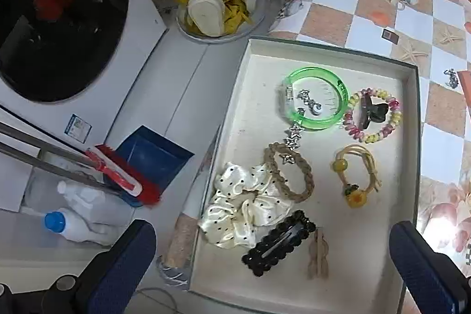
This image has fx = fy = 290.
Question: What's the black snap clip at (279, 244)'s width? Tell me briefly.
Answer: roughly 1.2 inches

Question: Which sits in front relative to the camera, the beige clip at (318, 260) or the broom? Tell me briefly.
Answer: The beige clip is in front.

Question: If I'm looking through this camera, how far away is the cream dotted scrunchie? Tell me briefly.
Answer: It's roughly 11.0 inches from the lens.

